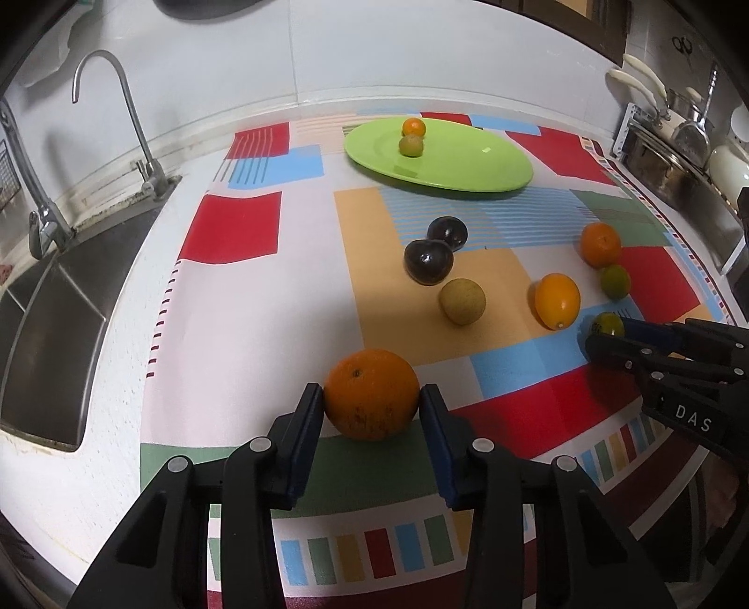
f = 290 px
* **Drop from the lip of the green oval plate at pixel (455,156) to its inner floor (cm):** 1.6
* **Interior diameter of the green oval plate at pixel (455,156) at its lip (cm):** 19.5
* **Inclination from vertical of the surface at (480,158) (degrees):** 83
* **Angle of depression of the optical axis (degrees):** 53
